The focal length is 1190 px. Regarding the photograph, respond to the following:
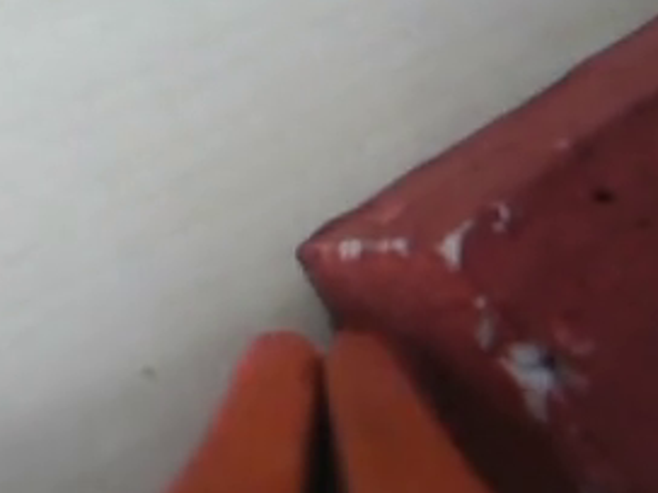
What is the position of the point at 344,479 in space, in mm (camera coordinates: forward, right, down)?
(91, 1, 17)

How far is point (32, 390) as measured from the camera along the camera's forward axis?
13.9 centimetres

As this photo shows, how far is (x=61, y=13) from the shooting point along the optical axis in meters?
0.142

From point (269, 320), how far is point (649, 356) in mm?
54

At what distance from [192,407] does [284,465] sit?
0.177ft

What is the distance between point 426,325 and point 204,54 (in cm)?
5.2

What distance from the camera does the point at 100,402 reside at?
0.141 meters

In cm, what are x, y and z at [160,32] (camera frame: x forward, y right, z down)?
(14.5, -2.1, -2.6)

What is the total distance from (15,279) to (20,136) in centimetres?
1.7

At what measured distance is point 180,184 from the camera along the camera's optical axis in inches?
5.71

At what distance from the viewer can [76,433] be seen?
5.52 inches

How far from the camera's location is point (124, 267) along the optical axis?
14.3cm

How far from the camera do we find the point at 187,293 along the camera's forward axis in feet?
0.475

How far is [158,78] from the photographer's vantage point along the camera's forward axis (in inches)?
5.70

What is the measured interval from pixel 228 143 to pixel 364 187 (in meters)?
0.018

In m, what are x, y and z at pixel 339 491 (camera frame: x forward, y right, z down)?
(0.095, 0.001, 0.019)

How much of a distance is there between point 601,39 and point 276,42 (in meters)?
0.046

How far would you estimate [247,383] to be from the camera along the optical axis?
105 millimetres
